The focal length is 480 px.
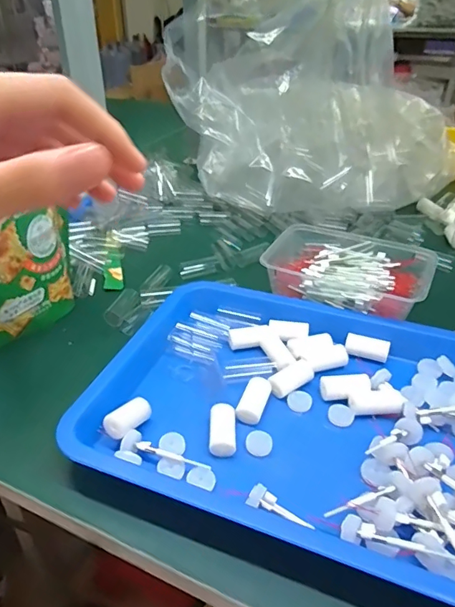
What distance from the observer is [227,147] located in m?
0.701

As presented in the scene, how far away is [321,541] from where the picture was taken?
0.308 m

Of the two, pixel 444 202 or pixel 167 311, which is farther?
pixel 444 202

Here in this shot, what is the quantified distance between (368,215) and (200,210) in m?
0.253

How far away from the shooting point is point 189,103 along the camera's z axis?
2.231ft

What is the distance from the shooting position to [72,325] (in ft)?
1.723

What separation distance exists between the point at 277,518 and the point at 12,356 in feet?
1.032

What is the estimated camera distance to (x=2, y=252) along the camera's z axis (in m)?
0.441

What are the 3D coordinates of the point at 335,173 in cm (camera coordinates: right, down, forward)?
(14.7, -17.8, 66.7)

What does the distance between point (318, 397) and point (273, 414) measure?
46mm

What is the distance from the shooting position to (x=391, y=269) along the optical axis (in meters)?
0.545

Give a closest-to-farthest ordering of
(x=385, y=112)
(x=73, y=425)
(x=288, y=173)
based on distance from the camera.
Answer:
(x=73, y=425), (x=288, y=173), (x=385, y=112)

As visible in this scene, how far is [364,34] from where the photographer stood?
73.4cm

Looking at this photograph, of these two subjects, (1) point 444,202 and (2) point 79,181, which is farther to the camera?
(1) point 444,202

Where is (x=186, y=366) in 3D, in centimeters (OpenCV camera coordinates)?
(-4.0, 6.0, 45.7)

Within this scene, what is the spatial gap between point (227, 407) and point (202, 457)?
4.5 cm

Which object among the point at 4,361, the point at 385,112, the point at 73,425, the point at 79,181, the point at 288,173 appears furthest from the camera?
the point at 385,112

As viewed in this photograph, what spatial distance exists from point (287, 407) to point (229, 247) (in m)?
0.282

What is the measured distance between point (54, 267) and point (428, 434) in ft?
1.291

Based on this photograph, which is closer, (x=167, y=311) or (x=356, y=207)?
(x=167, y=311)

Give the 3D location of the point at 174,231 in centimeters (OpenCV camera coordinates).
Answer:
(-7.9, -10.6, 70.3)

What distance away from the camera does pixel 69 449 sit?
35.0 centimetres

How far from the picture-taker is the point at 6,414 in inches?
16.15
